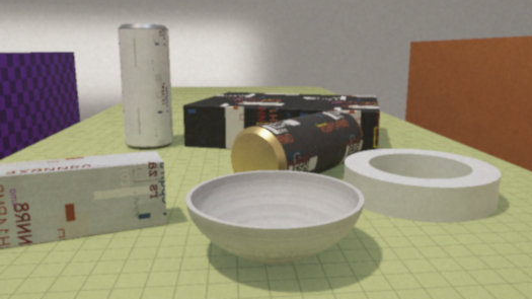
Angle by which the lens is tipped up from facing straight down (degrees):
77°
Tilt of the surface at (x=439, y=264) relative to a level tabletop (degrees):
0°
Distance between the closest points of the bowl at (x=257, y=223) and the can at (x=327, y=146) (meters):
0.029 meters
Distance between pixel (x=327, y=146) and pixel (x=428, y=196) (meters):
0.102 meters
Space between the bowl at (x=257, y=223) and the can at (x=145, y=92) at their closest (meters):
0.232 meters
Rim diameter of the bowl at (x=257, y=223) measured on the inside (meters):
0.090 meters
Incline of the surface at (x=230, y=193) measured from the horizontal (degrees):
60°
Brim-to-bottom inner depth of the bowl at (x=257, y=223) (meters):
0.030 meters
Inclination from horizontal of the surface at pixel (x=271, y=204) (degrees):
43°
